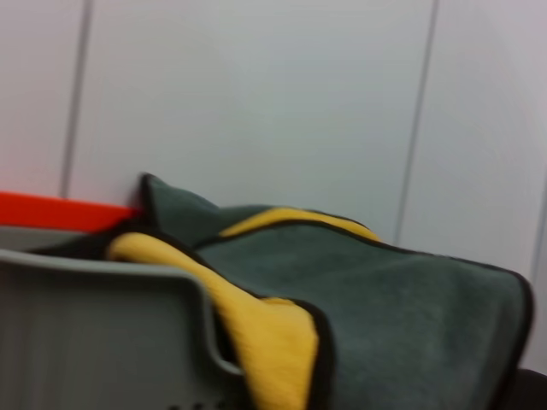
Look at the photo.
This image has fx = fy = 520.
Range to the pale panelled wall at (255, 95)? Tell me briefly.
Answer:
Approximately 51.1 centimeters.
How far off is pixel (144, 18) from whoever took this picture? Tell me briefly.
Answer:
Close to 43.5 centimeters.
What's the depth of pixel (179, 343) in this frame? Tell me briefly.
Answer:
It's about 19.1 centimeters away.
Pixel (538, 226): more than 50 centimeters from the lens or not?
Answer:
yep
How far away does pixel (108, 362) sit from the point where this was shot? Tell me briefly.
Answer:
It's 17.8 centimeters away.
What depth does the camera see pixel (116, 48) at? Tell me briefly.
Answer:
Estimated at 42.4 centimeters.
What is the range offset of pixel (514, 102) behind pixel (254, 49)? Tell me briefly.
Answer:
Pixel (514, 102) is farther by 30.5 centimeters.
distance from the pale panelled wall at (255, 95) to pixel (538, 226)? Tell me briefly.
Answer:
Roughly 63.0 centimeters in a straight line.
